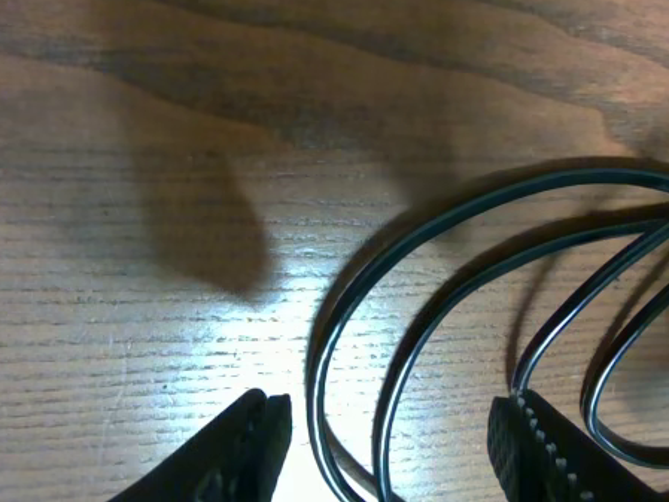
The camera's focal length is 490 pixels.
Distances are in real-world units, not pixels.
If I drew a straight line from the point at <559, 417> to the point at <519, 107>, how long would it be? 0.070 meters
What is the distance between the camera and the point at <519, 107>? Estimated at 0.109 meters.
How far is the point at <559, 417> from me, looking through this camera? It's roughly 0.076 meters from the lens.
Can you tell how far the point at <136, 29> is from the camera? Close to 0.096 meters.
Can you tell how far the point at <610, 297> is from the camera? 0.132 meters or so.
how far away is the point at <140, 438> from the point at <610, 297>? roughly 0.132 meters
